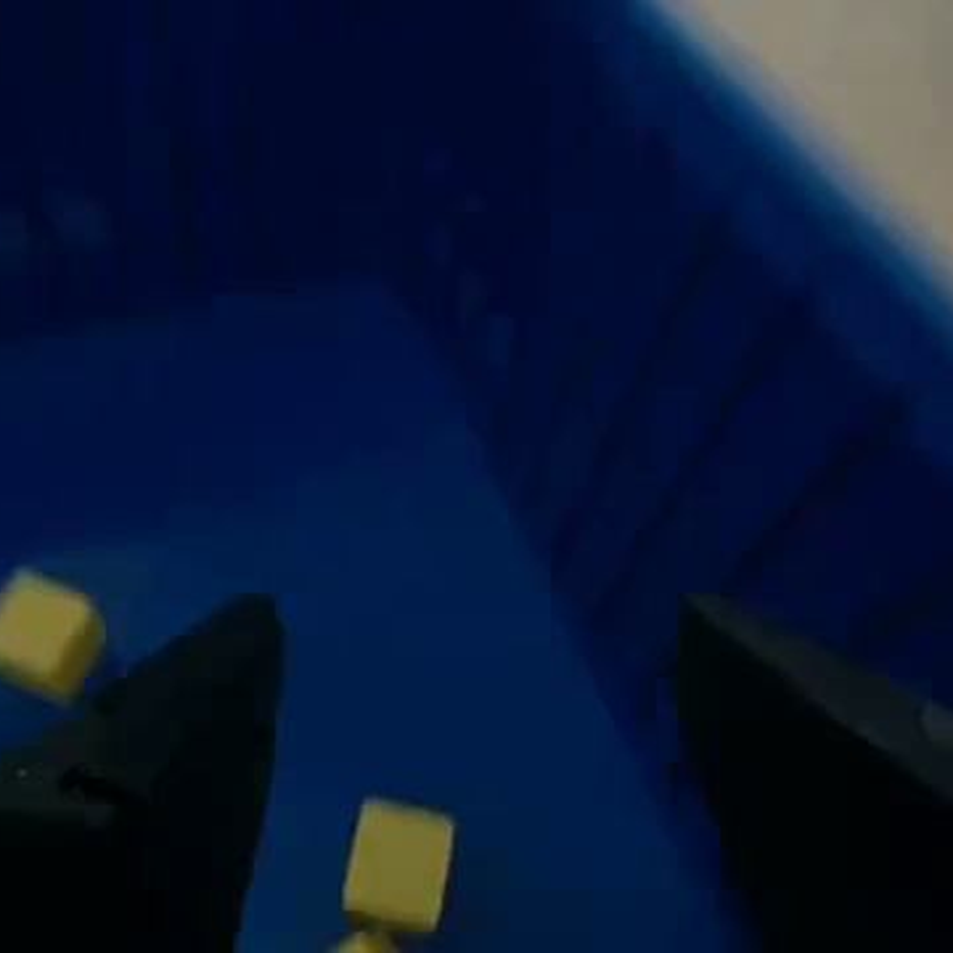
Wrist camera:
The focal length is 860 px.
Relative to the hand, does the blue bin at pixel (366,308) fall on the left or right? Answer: left
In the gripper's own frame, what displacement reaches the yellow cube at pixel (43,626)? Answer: left: 13.4 cm; down: 10.1 cm; forward: 17.1 cm
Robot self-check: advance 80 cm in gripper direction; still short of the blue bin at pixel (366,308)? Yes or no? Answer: no
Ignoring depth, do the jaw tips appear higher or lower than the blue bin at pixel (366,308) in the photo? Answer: lower
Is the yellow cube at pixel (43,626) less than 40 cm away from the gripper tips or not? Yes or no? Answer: yes
